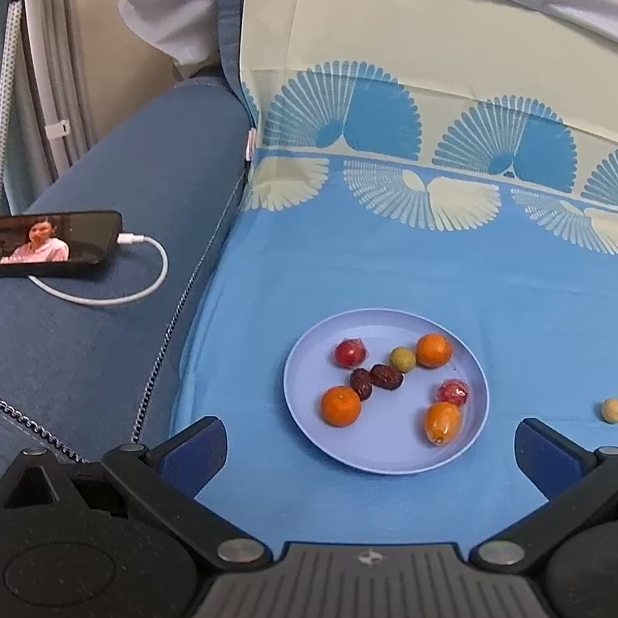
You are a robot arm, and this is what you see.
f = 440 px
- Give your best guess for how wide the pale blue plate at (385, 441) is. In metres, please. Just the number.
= 0.197
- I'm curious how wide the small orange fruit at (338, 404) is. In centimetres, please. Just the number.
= 3.7
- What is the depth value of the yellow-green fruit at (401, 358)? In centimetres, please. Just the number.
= 44.9
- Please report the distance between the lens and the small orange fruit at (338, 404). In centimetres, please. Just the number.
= 39.1
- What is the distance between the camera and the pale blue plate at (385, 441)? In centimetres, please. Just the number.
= 39.5
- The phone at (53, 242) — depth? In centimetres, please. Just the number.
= 29.1
